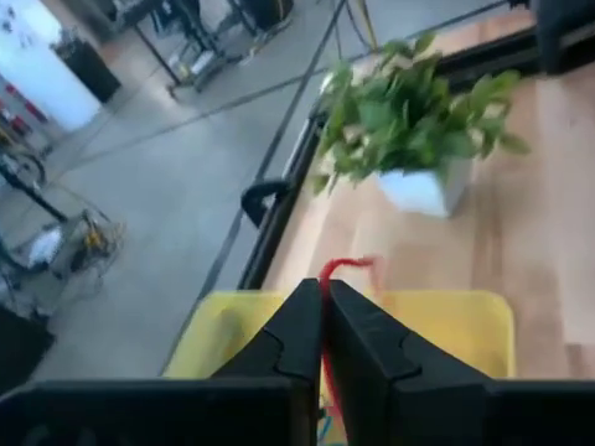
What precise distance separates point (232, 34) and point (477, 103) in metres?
4.42

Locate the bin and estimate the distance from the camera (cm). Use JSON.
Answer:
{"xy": [470, 325], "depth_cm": 25.8}

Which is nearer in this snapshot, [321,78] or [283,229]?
[283,229]

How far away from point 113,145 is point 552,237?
14.511 feet

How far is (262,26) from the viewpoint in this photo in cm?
378.1

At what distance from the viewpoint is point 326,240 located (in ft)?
1.43

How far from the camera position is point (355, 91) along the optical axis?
1.009 ft

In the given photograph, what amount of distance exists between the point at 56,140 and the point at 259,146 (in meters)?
4.32

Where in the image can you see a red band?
[357,263]

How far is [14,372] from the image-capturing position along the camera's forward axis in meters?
2.01

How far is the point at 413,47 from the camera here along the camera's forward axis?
1.132ft

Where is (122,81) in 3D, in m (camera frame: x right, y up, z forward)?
(-2.331, 1.884, 5.260)

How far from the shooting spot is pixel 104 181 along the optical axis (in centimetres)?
352.7

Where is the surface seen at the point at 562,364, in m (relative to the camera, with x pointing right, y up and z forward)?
(0.165, -0.089, 0.252)

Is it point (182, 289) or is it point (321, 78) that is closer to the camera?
point (182, 289)

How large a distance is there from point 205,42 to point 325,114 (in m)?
3.87

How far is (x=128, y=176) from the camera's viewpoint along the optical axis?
10.846ft

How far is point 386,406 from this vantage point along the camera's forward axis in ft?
0.20

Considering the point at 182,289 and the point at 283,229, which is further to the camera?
the point at 182,289
